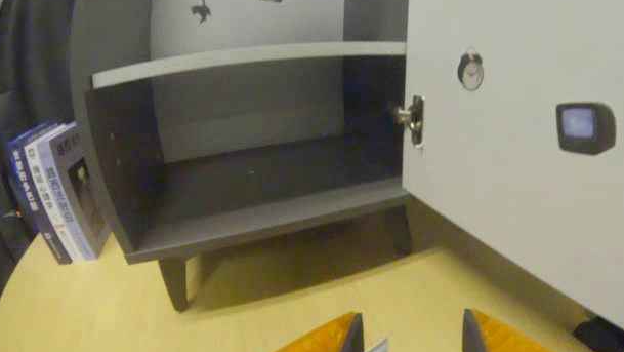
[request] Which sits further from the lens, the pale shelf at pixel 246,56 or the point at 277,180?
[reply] point at 277,180
